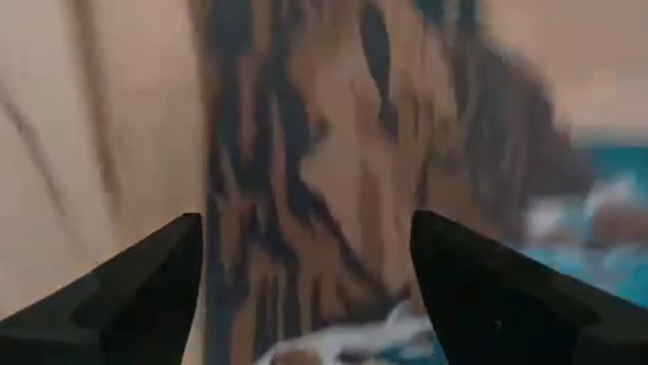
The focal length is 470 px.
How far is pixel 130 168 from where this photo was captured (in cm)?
12.6

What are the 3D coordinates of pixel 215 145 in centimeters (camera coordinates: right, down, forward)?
(-3.1, -1.1, 12.9)

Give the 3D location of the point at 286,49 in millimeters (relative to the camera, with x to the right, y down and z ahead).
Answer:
(-11, -37, 127)

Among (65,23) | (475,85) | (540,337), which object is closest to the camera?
(540,337)

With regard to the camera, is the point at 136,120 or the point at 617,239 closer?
the point at 136,120

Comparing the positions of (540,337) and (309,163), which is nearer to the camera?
(540,337)

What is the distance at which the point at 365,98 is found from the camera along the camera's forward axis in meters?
0.13

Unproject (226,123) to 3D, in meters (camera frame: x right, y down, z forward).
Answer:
(-0.027, -0.016, 0.127)

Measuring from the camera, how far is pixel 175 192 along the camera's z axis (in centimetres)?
13.0

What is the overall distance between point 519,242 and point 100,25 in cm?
14.0

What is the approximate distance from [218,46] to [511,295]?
0.311ft

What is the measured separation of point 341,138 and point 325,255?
34 mm

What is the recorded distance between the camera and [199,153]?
130mm

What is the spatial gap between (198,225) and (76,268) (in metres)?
0.06

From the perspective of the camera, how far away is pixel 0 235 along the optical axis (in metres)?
0.12

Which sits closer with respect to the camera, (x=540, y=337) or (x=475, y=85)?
(x=540, y=337)

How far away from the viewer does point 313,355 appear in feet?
0.47

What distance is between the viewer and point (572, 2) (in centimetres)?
14.9

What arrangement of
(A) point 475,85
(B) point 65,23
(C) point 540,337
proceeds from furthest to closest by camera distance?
1. (A) point 475,85
2. (B) point 65,23
3. (C) point 540,337

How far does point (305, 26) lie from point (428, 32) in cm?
3.8

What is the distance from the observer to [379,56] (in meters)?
0.13

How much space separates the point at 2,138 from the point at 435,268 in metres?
0.12

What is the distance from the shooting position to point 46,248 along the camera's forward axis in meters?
0.12
